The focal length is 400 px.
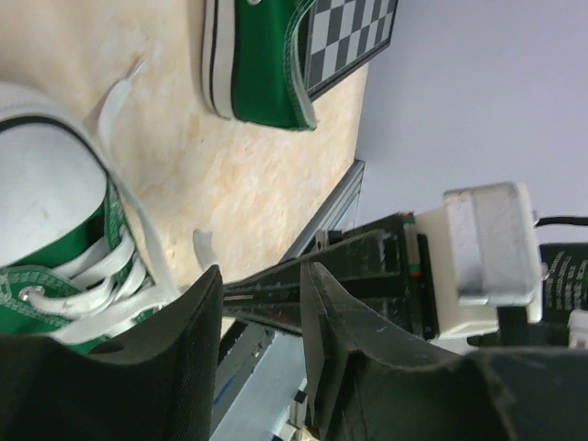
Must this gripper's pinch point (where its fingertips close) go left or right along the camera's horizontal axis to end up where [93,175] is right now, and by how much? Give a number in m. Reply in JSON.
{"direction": "left", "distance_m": 0.080}

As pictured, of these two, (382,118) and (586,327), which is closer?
(586,327)

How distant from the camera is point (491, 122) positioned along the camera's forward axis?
0.668m

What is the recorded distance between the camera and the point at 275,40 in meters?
0.254

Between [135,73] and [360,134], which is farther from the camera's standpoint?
[360,134]

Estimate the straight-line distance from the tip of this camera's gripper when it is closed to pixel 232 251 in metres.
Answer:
0.279

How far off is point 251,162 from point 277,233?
0.505 feet

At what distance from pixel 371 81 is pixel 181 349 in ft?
2.344

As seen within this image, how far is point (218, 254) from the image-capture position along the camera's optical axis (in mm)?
395

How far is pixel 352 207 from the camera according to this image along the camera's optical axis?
0.864m

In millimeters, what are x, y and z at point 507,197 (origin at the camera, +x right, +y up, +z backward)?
(71, 8, -138)

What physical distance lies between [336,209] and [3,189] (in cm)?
65.6

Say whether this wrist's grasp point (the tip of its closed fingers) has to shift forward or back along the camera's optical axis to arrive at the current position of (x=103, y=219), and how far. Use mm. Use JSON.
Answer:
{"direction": "forward", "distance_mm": 34}

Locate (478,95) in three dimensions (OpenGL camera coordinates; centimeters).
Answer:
(29.2, 20.0, -65.1)

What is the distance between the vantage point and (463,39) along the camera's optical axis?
0.611 m

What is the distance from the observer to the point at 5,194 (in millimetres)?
138

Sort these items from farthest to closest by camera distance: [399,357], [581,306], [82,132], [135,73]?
[135,73] → [581,306] → [82,132] → [399,357]

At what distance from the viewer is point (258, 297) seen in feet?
0.719

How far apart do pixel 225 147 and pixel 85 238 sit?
0.183 metres

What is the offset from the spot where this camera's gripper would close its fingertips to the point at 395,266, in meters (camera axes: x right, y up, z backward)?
(0.057, -0.002, -0.037)

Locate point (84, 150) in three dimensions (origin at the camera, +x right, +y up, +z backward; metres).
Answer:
(-0.092, 0.031, -0.167)

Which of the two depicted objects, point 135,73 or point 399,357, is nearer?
point 399,357

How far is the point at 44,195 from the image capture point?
15.0 centimetres

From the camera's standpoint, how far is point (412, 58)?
25.93 inches

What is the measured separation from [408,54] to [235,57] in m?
0.484

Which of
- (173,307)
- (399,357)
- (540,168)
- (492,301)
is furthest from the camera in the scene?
(540,168)

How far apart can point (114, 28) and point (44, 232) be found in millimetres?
116
